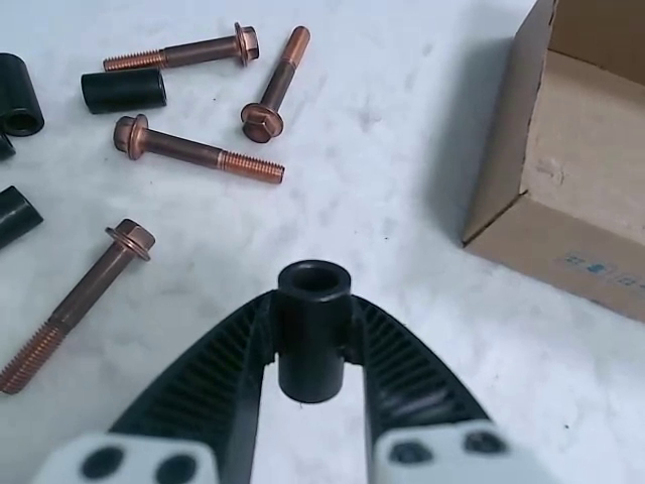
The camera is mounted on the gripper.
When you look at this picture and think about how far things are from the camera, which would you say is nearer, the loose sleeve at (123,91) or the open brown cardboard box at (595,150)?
The loose sleeve, I think.
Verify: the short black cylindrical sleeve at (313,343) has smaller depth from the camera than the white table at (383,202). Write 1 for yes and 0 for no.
1
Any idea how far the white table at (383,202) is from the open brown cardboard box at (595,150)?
115 millimetres
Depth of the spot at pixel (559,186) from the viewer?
Estimated at 218 millimetres.
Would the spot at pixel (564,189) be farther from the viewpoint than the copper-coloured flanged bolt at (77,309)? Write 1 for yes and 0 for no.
1
